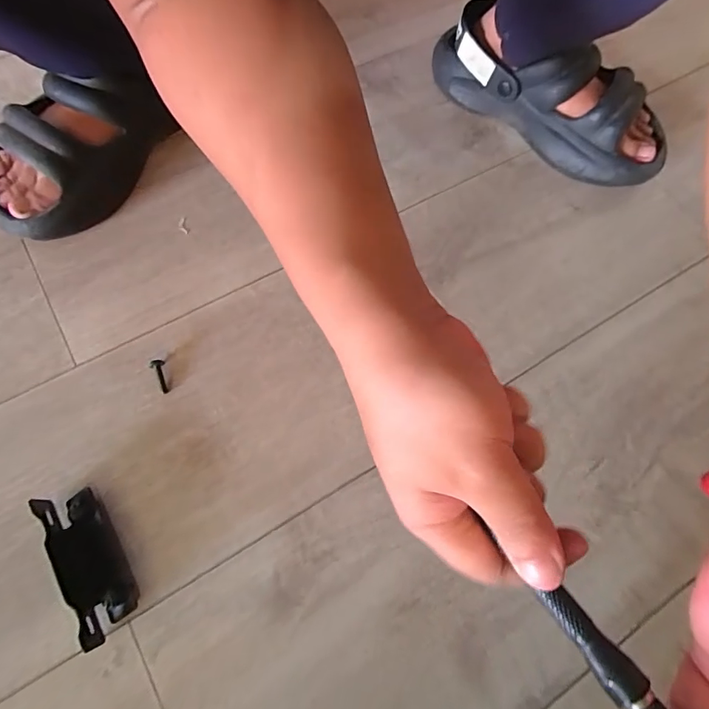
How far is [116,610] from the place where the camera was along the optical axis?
30.2 centimetres

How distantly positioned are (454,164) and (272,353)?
288 mm

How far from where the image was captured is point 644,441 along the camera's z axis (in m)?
0.37

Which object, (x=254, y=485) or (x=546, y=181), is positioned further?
(x=546, y=181)

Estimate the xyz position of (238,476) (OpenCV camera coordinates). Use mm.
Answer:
(-93, 97, 354)

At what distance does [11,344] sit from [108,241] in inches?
4.77

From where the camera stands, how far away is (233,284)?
415 millimetres

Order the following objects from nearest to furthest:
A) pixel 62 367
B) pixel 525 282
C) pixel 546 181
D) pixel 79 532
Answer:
pixel 79 532 → pixel 62 367 → pixel 525 282 → pixel 546 181

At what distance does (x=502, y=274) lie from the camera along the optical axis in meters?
0.42

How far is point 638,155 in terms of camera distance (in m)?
0.44

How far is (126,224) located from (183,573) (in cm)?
31.6

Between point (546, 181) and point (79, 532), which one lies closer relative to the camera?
point (79, 532)

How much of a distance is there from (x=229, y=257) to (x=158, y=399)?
146mm

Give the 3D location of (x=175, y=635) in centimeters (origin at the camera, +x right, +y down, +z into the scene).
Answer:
(-12.5, 19.7, 31.1)

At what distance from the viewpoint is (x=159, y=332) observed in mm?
392

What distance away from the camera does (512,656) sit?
1.039 feet

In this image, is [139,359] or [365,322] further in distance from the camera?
[139,359]

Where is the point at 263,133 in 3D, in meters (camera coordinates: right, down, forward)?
(-0.043, -0.105, 0.211)

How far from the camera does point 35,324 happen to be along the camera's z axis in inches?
15.28

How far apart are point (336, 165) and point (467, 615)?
31.8cm

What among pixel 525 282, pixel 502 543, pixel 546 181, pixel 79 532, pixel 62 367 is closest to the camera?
pixel 502 543

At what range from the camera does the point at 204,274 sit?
0.42 meters

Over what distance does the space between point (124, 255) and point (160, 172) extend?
10.1cm
